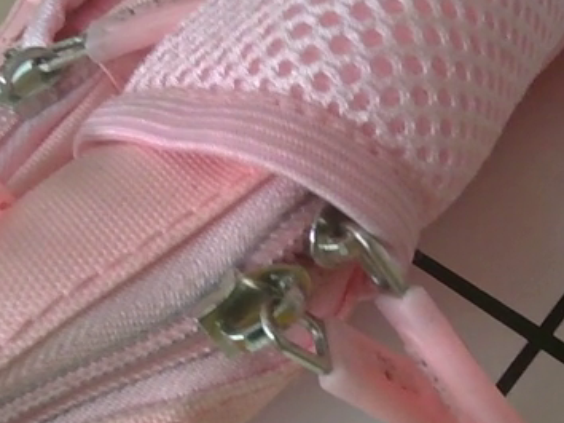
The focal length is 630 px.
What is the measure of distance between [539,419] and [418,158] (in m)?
0.06

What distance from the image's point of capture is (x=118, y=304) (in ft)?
0.32

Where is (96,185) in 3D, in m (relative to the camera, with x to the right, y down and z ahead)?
(-0.030, -0.004, 0.105)

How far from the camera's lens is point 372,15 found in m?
0.11

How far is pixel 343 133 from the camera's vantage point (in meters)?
0.10

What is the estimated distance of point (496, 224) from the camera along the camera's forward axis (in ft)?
0.52

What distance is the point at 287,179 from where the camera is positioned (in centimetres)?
10.2

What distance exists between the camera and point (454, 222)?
0.552 feet

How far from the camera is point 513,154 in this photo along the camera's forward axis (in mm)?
166

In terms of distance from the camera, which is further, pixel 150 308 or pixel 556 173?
pixel 556 173

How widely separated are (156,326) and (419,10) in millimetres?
68

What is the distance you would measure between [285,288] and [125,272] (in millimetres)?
25

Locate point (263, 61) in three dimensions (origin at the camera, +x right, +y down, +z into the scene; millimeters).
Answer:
(-3, -24, 107)

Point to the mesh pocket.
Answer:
(466, 39)

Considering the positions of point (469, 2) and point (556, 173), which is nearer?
point (469, 2)

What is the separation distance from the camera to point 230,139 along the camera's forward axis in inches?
3.95

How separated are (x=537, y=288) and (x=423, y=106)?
0.06m
